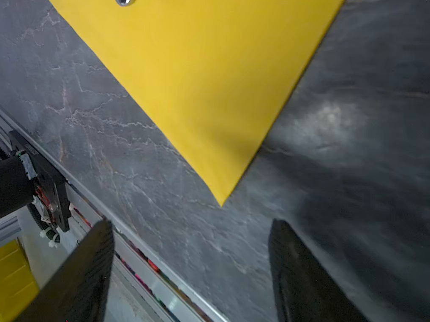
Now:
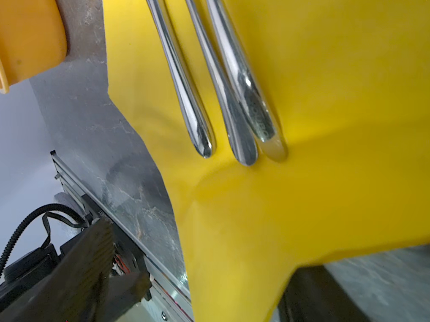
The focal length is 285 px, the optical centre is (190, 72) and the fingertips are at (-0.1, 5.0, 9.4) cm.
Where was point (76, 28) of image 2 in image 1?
out of view
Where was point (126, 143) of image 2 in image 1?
[53, 39]
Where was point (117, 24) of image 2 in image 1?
out of view
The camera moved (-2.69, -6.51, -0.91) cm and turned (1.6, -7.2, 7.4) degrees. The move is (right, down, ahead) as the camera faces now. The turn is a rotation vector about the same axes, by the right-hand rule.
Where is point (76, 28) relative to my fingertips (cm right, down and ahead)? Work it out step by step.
Match in image 1: out of view, so can't triangulate
Depth by eye ~ 26.1 cm
Right of the camera ~ -10.5 cm
Down from the camera ~ -3.8 cm
Offset = (right, down, depth) - fingertips = (-10.5, -3.8, 26.1) - (-0.1, 5.0, 9.4) = (-10.4, -8.8, 16.7) cm
Between the fingers? no
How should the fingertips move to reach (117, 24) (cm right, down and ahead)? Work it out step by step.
Match in image 1: out of view, so can't triangulate
Depth by eye ~ 19.1 cm
Right of the camera ~ -4.9 cm
Down from the camera ~ -3.0 cm
Offset = (right, down, depth) - fingertips = (-4.9, -3.0, 19.1) - (-0.1, 5.0, 9.4) = (-4.8, -8.0, 9.7) cm
Between the fingers? no
